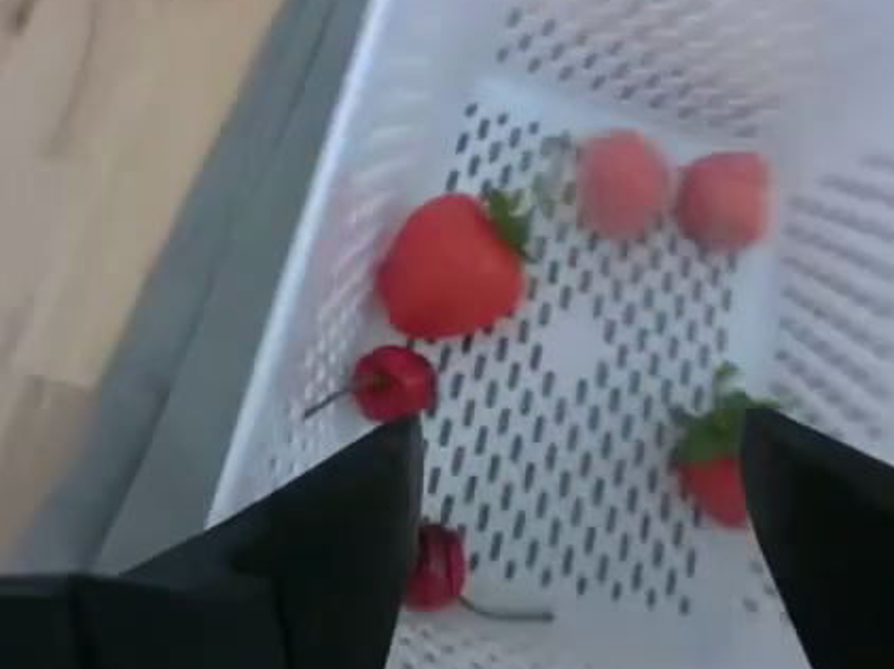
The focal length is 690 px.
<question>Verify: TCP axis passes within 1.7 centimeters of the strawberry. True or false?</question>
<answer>false</answer>
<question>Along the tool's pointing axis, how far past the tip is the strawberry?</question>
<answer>8.2 centimeters</answer>
